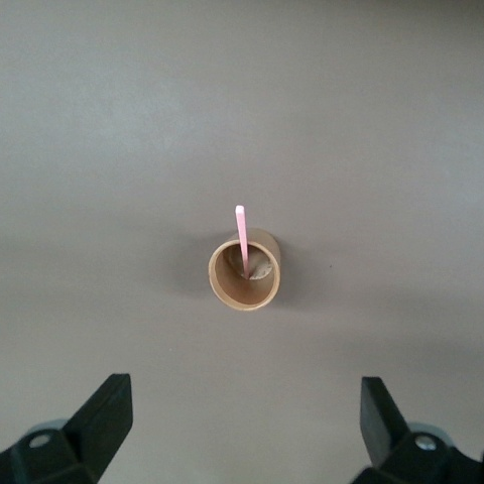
Centering the claw on the chopstick at [242, 239] means moving it 0.021 m to the left and 0.036 m up.
The forward distance from the fingertips along the tool axis to the holder at [244, 270] is 0.356 m.
Laterally, the holder at [244, 270] lies away from the gripper tips by 0.027 m to the left.
